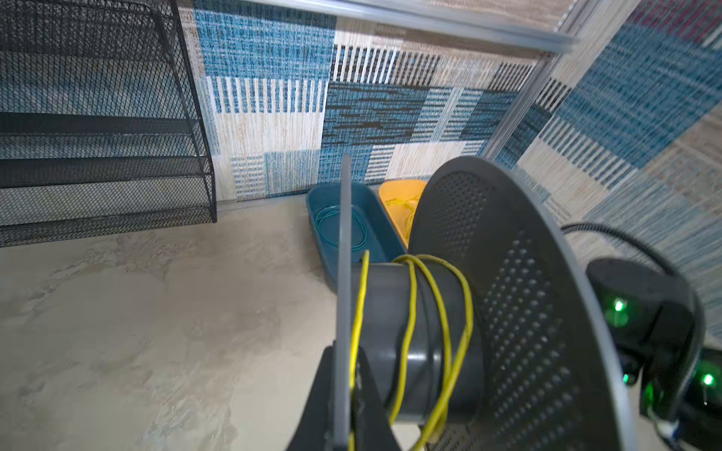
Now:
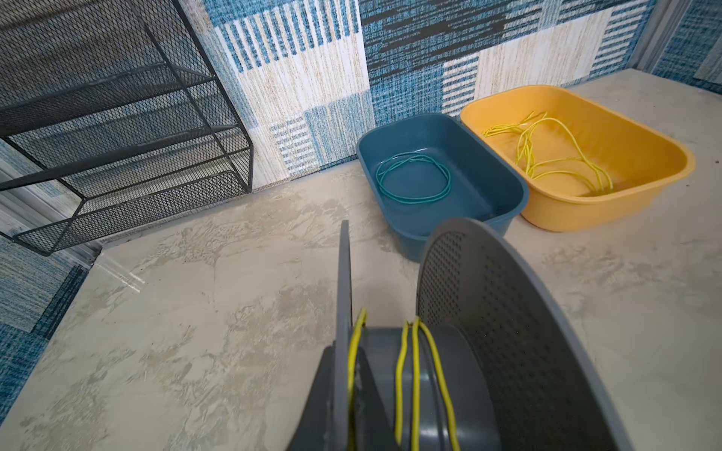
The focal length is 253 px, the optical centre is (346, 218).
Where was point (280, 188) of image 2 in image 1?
[229, 208]
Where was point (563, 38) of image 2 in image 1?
[441, 150]
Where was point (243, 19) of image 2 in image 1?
[234, 78]
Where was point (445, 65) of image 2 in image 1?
[373, 147]
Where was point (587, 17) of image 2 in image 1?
[454, 142]
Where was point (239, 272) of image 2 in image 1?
[193, 288]
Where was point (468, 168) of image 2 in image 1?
[378, 229]
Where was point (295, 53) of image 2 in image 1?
[270, 112]
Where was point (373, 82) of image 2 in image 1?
[324, 146]
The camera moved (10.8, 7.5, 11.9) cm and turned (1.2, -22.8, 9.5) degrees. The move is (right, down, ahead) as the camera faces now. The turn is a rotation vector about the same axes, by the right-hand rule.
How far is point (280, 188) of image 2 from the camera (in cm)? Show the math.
In image 1: (229, 208)
Lens distortion: small
Without the rotation = (229, 208) rotated by (-1.2, 22.8, -9.5) degrees = (337, 224)
Shift in x = 337 − 280 = 57 px
Pixels from centre = 337 − 346 = -9 px
Depth = (focal length × move right − pixels from centre × move ahead) ÷ shift = (253 × 10.8 − (-9) × 11.9) ÷ 57 = (2732.4 − (-107.1)) ÷ 57 = 2839.5 ÷ 57 = 49.8 cm
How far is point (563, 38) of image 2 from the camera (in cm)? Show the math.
In image 1: (441, 150)
Lens distortion: small, but non-square pixels can throw off triangulation
Estimated depth ≈ 48.0 cm
